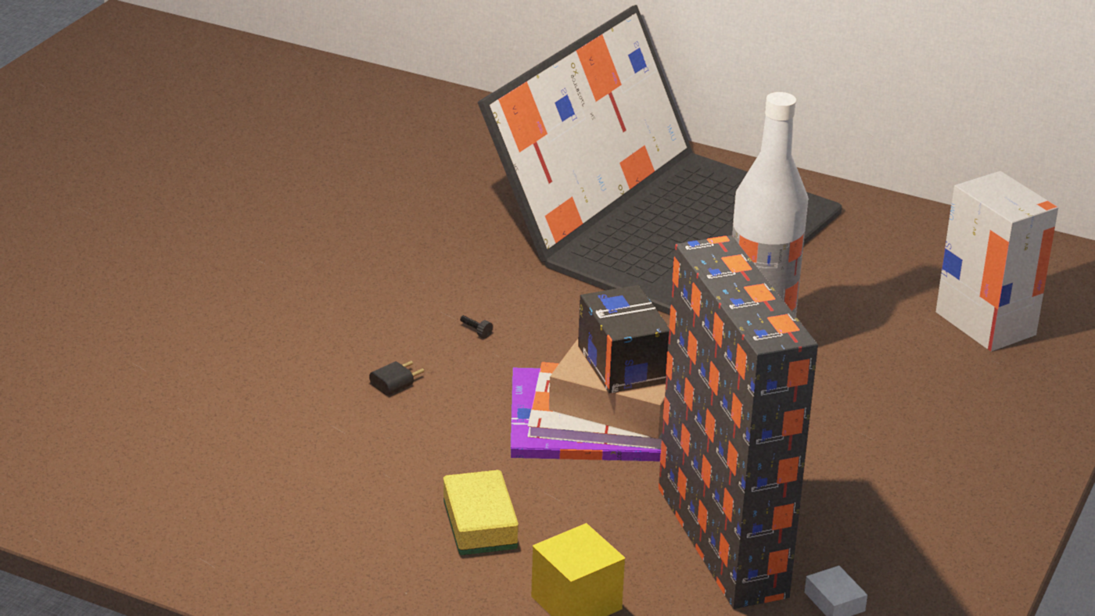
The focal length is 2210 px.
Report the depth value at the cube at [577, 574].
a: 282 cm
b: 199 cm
b
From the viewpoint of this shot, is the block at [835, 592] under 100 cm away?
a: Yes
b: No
b
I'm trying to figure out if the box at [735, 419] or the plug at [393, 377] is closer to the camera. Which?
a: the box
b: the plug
a
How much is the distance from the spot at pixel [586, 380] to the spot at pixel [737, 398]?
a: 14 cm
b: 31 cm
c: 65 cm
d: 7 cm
b
